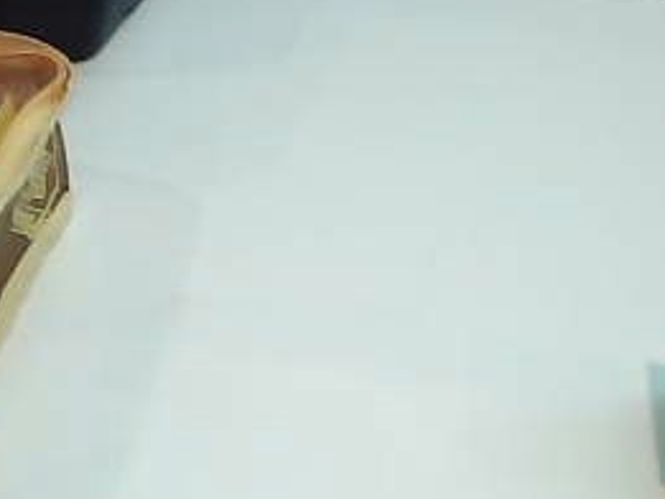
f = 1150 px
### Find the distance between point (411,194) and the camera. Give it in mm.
401 mm

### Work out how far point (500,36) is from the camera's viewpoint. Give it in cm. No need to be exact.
52 cm

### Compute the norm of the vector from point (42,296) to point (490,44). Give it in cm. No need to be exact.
26 cm

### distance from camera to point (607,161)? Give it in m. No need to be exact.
0.44 m

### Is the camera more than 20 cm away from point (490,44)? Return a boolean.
true

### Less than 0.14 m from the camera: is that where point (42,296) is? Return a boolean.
false

